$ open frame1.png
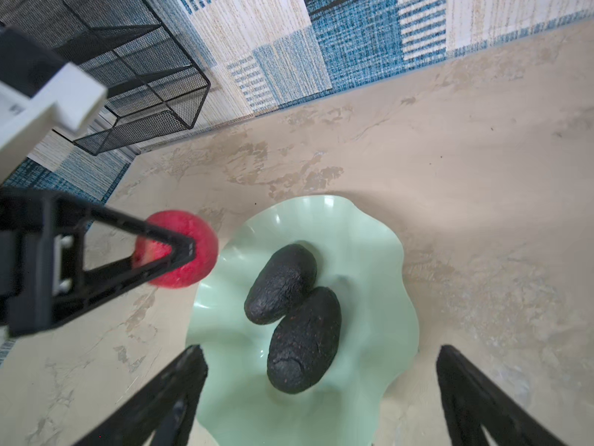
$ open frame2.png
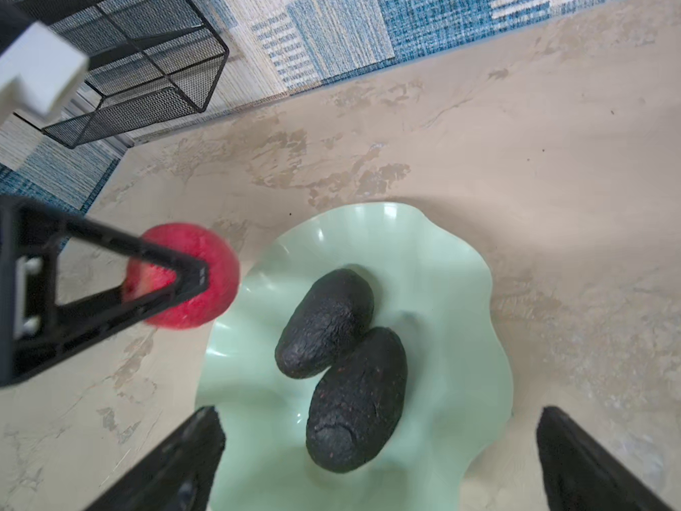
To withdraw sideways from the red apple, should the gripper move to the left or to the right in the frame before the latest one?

Right.

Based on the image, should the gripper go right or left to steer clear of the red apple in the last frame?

Right.

